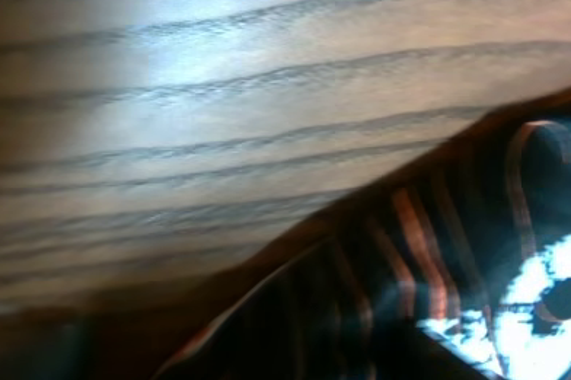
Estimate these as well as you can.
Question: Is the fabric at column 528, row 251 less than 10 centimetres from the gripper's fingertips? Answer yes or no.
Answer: Yes

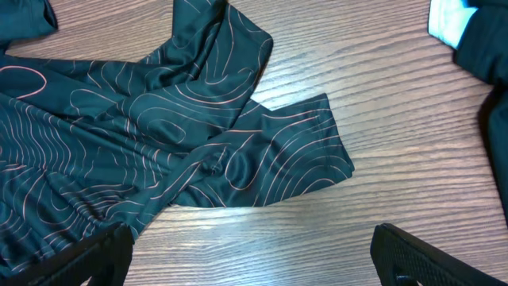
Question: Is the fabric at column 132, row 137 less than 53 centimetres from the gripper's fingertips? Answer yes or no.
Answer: Yes

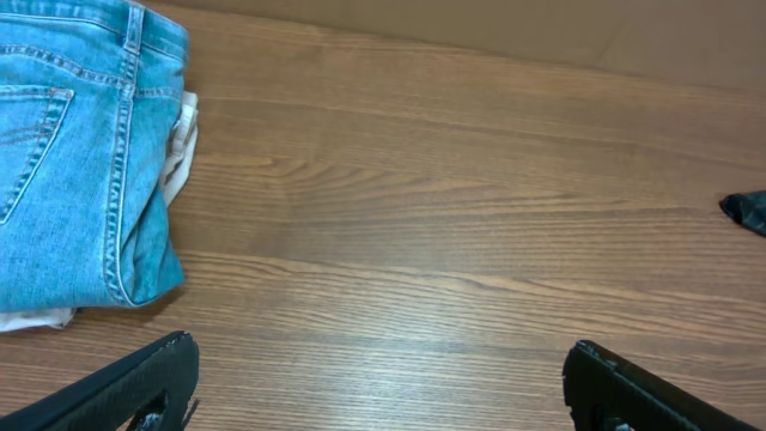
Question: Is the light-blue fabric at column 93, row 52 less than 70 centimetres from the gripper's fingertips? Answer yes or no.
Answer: Yes

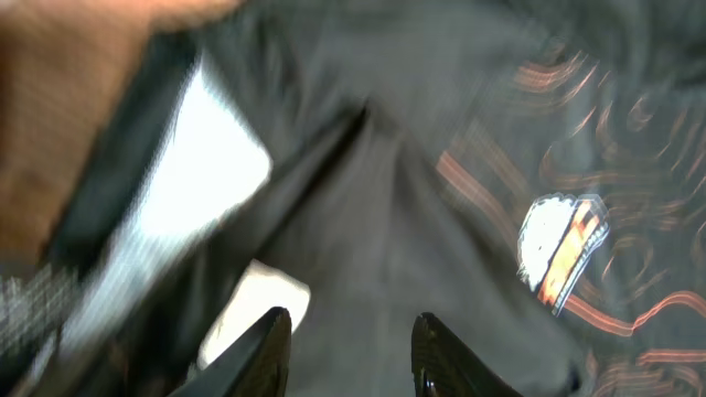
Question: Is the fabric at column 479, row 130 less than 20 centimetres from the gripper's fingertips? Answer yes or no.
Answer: Yes

